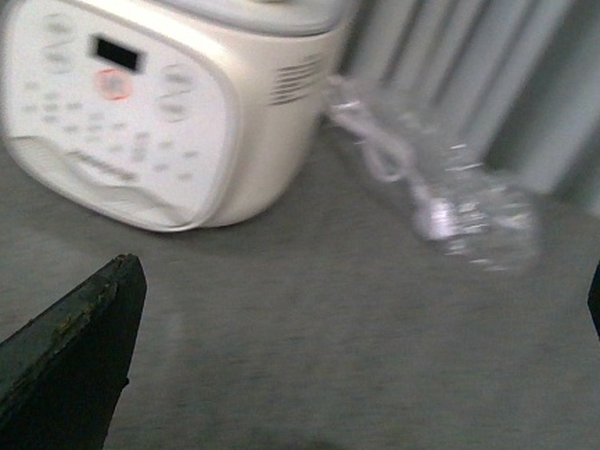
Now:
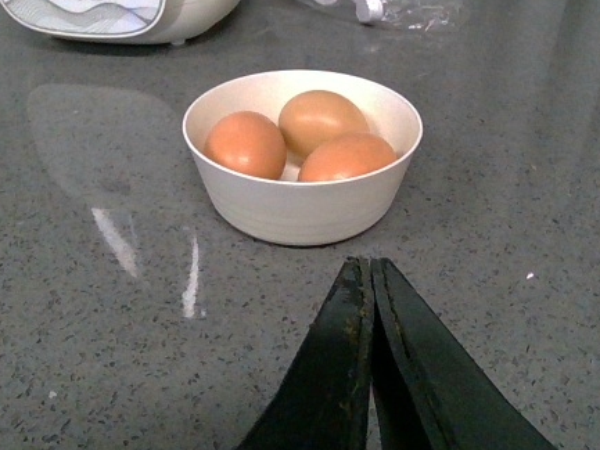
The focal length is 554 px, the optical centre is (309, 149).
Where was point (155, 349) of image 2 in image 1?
out of view
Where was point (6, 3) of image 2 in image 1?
[11, 138]
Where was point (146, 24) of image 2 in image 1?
[179, 224]
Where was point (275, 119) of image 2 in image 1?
out of view
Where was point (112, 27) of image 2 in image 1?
[137, 212]
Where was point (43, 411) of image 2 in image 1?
out of view
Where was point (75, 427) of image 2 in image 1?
out of view
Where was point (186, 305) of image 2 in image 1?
out of view
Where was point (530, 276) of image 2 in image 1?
out of view
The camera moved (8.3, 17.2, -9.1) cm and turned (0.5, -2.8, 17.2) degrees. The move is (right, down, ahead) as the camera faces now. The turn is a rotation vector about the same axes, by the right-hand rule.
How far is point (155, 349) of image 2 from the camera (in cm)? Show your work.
In image 1: out of view, so can't triangulate
Depth ≈ 21.3 cm
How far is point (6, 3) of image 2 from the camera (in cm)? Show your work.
In image 1: (11, 138)
Lens distortion: small
Corrected for the turn = (11, 138) rotated by (-0.5, 2.8, -17.2) degrees = (55, 226)
Parallax in y = 226 - 3 = 223 px
Pixels from centre = 226 - 149 = 77 px
Depth = (focal length × move down - pixels from centre × move ahead) / parallax = (554 × 17.2 - 77 × (-9.1)) / 223 = (9528.8 - (-700.7)) / 223 = 10229.5 / 223 = 45.9 cm
